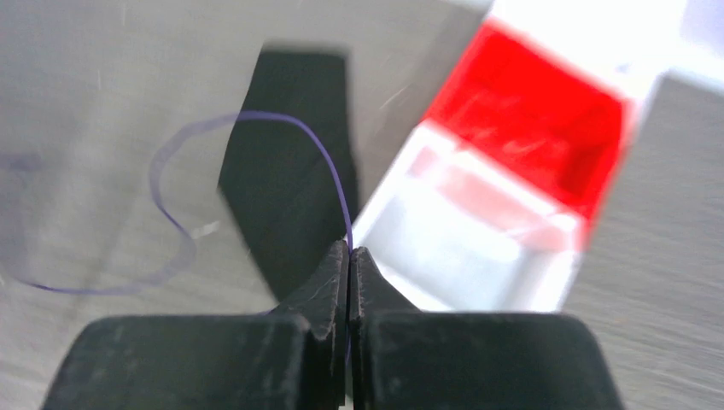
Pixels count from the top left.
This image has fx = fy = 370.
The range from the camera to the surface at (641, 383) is 0.33 m.
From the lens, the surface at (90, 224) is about 0.31 m away.
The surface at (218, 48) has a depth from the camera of 0.36 m.
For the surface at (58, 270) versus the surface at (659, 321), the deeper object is the surface at (659, 321).
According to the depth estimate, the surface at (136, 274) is 0.31 m from the camera.
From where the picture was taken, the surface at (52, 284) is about 0.30 m away.
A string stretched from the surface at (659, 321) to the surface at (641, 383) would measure 0.06 m.
